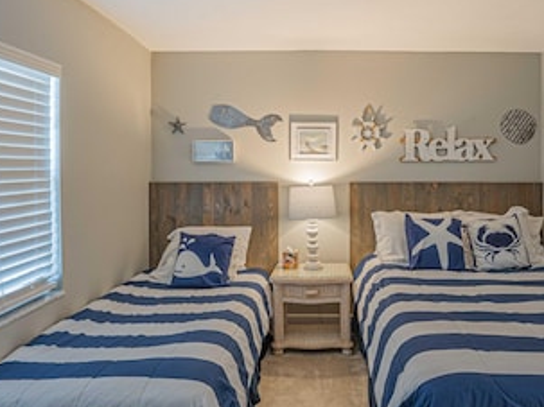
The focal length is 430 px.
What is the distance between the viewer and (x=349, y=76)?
3458 millimetres

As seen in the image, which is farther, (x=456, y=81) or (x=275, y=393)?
(x=456, y=81)

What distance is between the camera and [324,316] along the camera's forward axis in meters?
3.40

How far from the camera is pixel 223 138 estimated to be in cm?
361

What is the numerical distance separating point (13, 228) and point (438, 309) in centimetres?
208

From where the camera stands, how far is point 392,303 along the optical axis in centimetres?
234

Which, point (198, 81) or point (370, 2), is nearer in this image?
point (370, 2)

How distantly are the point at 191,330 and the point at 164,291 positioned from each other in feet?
2.59

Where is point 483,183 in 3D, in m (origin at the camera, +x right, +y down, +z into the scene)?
(1.78, -0.17, 3.43)

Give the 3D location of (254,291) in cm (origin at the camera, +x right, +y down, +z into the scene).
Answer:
(-9, 56, 293)

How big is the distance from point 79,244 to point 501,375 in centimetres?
229

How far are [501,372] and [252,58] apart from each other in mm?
2857

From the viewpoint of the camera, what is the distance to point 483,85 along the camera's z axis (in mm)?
3384

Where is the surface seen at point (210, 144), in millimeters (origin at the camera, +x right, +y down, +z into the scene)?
(-472, -503, 3623)

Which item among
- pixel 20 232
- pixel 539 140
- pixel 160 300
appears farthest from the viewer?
pixel 539 140

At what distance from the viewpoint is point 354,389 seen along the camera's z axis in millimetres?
2754

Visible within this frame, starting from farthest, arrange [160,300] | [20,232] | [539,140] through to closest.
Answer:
[539,140] > [160,300] > [20,232]

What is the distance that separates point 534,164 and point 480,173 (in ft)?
1.52

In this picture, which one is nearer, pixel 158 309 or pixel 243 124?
pixel 158 309

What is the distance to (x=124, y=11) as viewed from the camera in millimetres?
2753

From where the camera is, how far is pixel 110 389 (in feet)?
5.64

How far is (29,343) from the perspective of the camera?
7.22 ft

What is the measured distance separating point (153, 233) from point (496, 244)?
2636 mm
